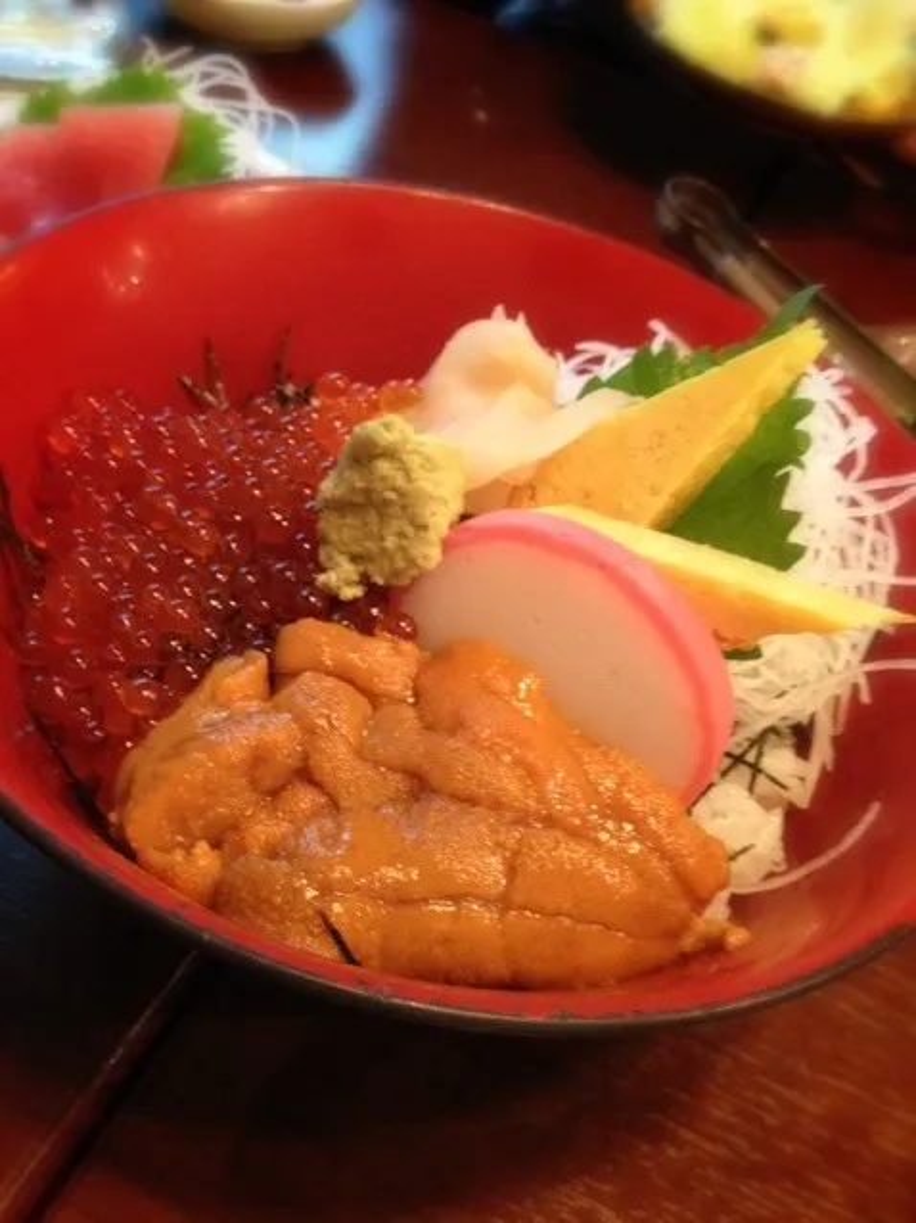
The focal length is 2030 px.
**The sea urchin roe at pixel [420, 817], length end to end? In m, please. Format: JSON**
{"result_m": 0.097}

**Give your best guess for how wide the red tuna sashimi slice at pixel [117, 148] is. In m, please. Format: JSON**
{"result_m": 0.029}

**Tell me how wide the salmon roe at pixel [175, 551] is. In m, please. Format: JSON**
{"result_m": 0.077}

